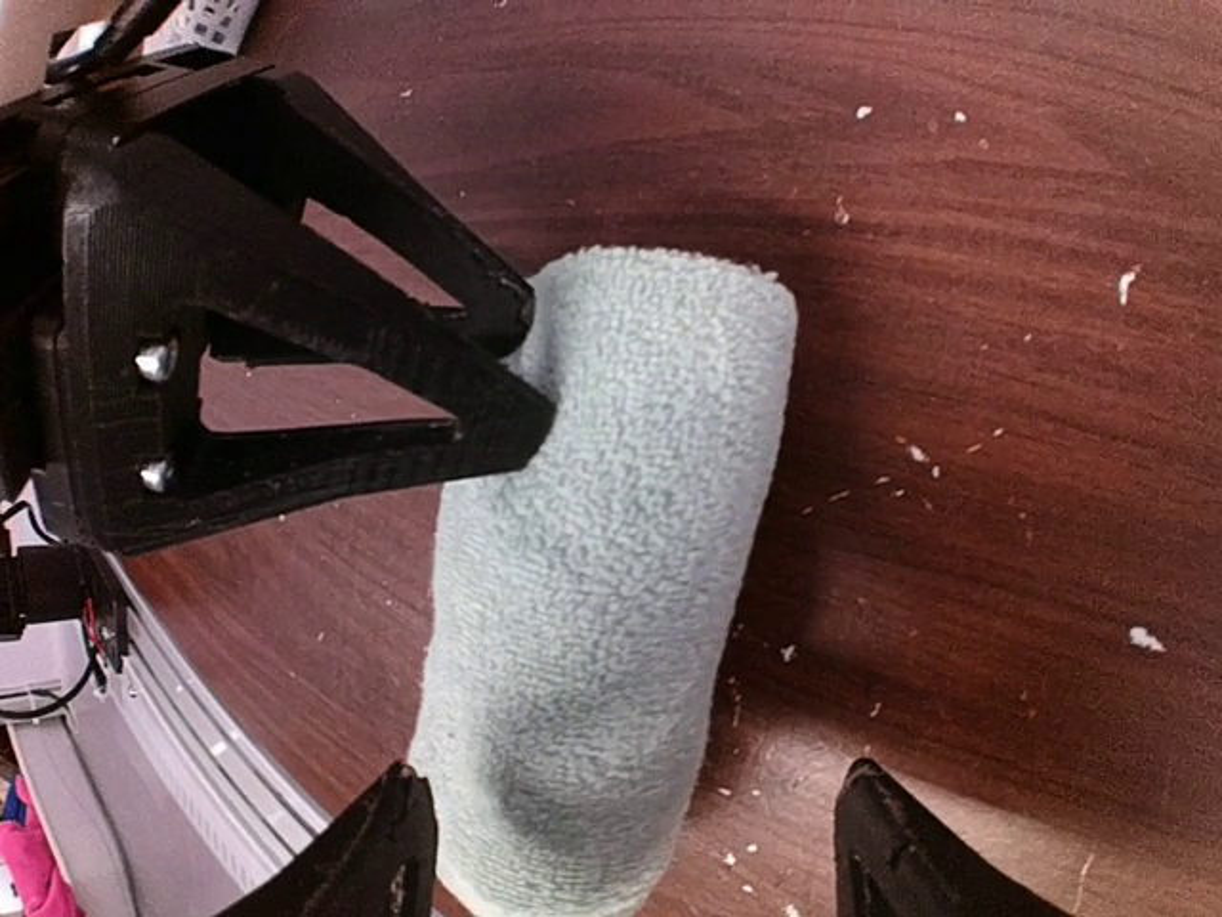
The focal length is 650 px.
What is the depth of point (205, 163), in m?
0.068
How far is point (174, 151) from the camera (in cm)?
6.5
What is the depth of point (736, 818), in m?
0.137
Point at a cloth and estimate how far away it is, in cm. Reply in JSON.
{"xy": [587, 568], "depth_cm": 10.7}
